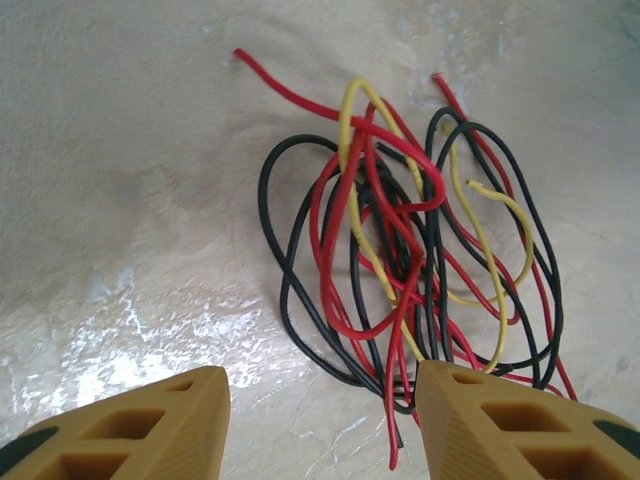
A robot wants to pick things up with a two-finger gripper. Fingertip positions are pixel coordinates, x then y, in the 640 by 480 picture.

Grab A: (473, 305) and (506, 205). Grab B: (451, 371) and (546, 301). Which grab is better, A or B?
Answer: B

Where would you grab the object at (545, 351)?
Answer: [[460, 313], [524, 258]]

